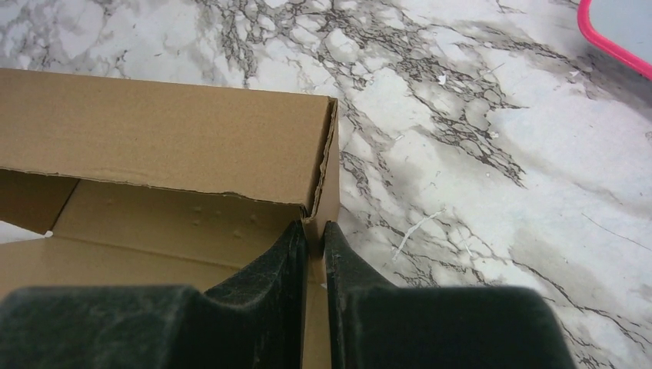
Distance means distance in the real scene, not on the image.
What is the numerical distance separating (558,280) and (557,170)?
6.5cm

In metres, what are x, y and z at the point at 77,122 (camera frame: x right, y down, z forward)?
(-0.095, -0.024, 0.126)

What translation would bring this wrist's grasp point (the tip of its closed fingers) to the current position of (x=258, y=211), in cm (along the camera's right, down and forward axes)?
(-3.5, -0.4, 4.7)

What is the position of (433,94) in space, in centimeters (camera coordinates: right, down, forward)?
(7.3, -6.3, 23.1)

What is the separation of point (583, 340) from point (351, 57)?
0.23m

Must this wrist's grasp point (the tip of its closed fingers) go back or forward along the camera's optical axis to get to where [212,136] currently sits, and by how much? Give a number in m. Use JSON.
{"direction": "back", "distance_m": 0.031}

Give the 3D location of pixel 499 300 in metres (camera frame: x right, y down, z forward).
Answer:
(0.017, 0.011, 0.032)

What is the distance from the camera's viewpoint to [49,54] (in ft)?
1.03

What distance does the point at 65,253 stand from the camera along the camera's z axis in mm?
204

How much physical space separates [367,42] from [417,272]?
0.18 meters

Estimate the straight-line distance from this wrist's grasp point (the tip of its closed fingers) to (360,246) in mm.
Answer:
53

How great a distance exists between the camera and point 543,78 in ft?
0.73

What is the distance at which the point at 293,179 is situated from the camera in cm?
10.7

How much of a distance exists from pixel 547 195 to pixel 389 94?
4.64 inches

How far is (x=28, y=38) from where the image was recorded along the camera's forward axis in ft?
1.09

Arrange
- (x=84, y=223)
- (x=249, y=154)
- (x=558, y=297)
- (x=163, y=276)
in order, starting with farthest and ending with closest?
(x=84, y=223) → (x=163, y=276) → (x=558, y=297) → (x=249, y=154)

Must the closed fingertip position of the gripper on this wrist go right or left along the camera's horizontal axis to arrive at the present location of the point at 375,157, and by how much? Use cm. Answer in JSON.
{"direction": "right", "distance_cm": 3.6}

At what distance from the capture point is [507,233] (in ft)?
0.60

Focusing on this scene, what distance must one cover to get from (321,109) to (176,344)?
0.10m

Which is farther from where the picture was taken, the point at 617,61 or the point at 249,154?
the point at 617,61

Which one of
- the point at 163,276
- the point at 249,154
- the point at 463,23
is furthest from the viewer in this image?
the point at 463,23

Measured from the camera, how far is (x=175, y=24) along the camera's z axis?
1.006ft

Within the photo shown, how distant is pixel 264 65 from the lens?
0.27 metres

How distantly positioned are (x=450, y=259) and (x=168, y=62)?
272 mm

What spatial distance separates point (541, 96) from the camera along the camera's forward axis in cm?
21.8
